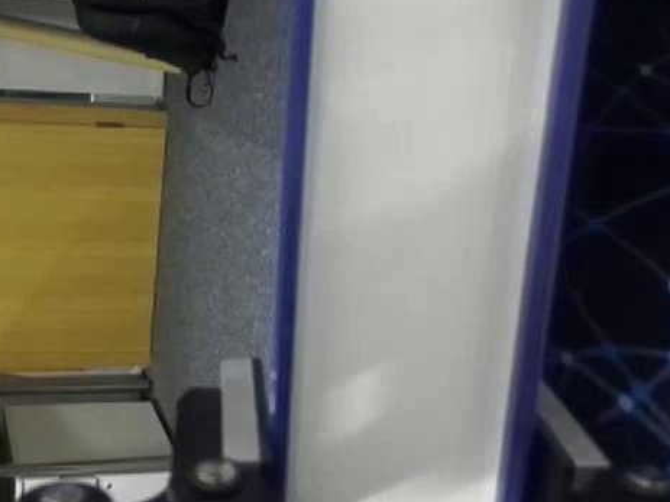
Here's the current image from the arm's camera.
excess range of the spot at [633, 391] relative to the spot at [310, 381] = 0.3 feet
measured depth of the spot at [180, 87] = 11.8 feet
the spot at [141, 379]/the spot at [625, 318] closer to camera = the spot at [625, 318]
